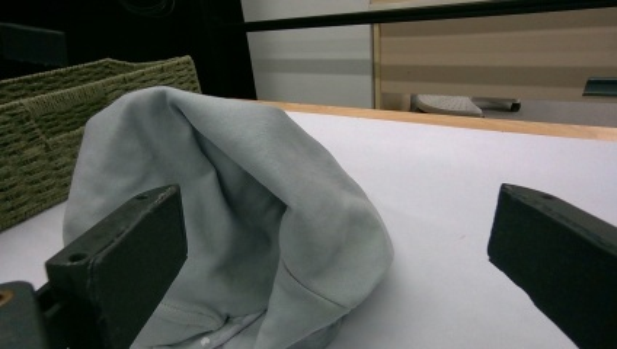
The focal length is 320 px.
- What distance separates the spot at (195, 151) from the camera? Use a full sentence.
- The spot at (195, 151) is at a depth of 0.184 metres.
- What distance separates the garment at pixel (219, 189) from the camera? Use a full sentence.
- The garment at pixel (219, 189) is at a depth of 0.193 metres.
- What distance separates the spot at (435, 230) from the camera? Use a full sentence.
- The spot at (435, 230) is at a depth of 0.261 metres.
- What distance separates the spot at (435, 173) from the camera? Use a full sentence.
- The spot at (435, 173) is at a depth of 0.336 metres.
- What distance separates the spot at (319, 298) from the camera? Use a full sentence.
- The spot at (319, 298) is at a depth of 0.167 metres.
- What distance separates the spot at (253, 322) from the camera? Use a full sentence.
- The spot at (253, 322) is at a depth of 0.207 metres.
